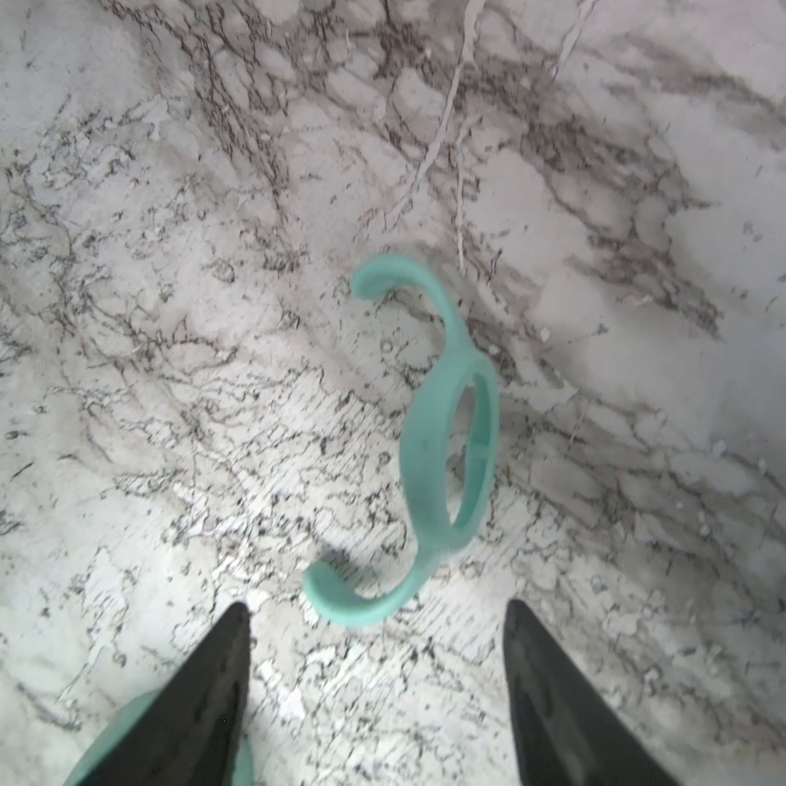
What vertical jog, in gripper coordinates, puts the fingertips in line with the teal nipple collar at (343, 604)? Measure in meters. 0.061 meters down.
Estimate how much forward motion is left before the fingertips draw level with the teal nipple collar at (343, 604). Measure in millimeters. Around 55 millimeters.
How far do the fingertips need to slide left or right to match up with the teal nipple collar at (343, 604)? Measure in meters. 0.014 meters to the left.
